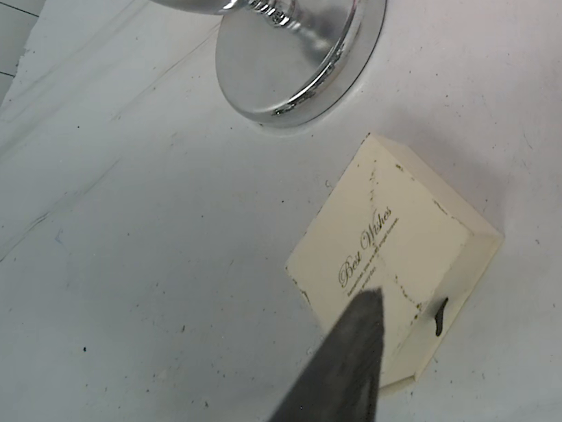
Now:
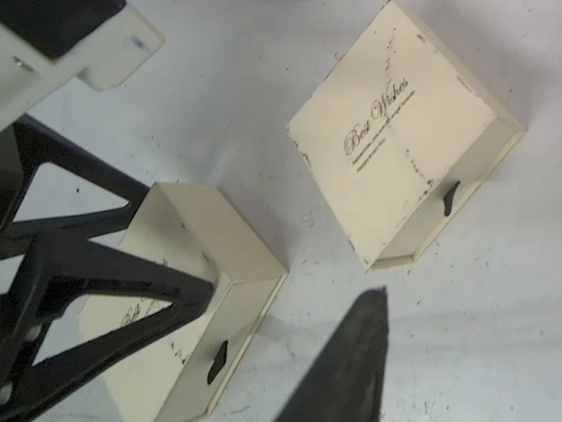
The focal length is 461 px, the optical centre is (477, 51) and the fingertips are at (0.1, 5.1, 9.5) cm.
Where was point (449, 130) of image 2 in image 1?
[432, 251]
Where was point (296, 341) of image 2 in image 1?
out of view
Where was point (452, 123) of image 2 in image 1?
[434, 244]
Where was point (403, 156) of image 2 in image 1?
[393, 283]
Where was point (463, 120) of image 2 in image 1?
[444, 240]
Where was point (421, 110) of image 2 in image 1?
[406, 236]
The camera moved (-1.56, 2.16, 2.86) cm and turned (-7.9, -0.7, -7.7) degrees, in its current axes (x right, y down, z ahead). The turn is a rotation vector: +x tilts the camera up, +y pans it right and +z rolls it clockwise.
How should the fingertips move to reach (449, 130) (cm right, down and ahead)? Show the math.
Match in image 1: (432, 251)
Lens distortion: small, but non-square pixels can throw off triangulation
Depth ≈ 18.3 cm
Right of the camera ≈ -1.1 cm
Down from the camera ≈ 2.9 cm
Offset = (right, down, depth) - fingertips = (-1.1, 2.9, 18.3) - (0.1, 5.1, 9.5) = (-1.2, -2.2, 8.8) cm
Between the fingers? no
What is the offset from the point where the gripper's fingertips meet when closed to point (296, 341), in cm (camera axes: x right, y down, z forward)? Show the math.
Match in image 1: out of view, so can't triangulate
Depth ≈ 22.6 cm
Right of the camera ≈ -8.9 cm
Down from the camera ≈ 13.3 cm
Offset = (right, down, depth) - fingertips = (-8.9, 13.3, 22.6) - (0.1, 5.1, 9.5) = (-9.0, 8.2, 13.1) cm
Between the fingers? no
